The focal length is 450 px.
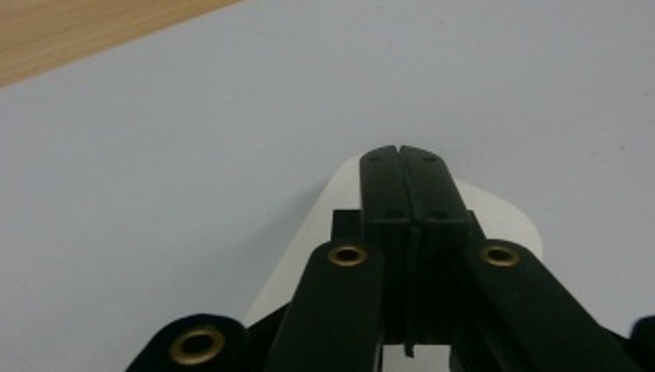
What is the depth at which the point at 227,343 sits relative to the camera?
62 mm

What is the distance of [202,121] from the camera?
194 mm

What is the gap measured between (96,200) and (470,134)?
0.149 meters

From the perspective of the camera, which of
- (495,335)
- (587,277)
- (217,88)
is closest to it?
(495,335)

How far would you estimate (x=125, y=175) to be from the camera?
181mm

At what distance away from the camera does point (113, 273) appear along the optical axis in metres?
0.160

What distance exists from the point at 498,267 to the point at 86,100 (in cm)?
19.2

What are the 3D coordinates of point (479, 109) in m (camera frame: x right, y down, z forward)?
(0.067, -0.034, 0.195)

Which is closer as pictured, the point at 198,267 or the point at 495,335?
the point at 495,335

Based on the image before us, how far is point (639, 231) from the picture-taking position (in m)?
0.162

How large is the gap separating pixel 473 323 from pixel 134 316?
12.1 centimetres

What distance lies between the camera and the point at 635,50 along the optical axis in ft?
0.695

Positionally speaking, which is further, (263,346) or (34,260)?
(34,260)

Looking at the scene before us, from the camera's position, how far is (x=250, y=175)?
17.9 centimetres

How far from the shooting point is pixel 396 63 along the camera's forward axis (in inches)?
8.27

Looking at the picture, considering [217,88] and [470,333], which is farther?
[217,88]

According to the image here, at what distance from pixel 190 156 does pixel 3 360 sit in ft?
0.293

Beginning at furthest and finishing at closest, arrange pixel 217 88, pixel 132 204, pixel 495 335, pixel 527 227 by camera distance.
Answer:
1. pixel 217 88
2. pixel 132 204
3. pixel 527 227
4. pixel 495 335

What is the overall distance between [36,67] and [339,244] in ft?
0.680

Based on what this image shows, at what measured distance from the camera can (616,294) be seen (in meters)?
0.150

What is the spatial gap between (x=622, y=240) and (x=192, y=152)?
0.170m

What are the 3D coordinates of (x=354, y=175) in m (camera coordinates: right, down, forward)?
(0.009, -0.003, 0.140)

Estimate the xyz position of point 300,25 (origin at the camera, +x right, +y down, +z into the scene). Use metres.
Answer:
(-0.012, -0.078, 0.224)
